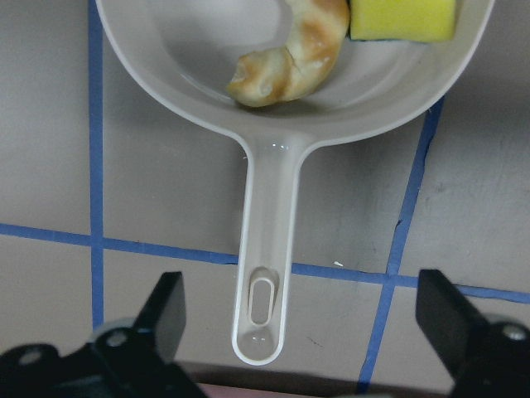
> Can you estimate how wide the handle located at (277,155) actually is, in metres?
0.031 metres
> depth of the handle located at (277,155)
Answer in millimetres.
217 millimetres
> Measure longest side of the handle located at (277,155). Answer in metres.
0.141 metres
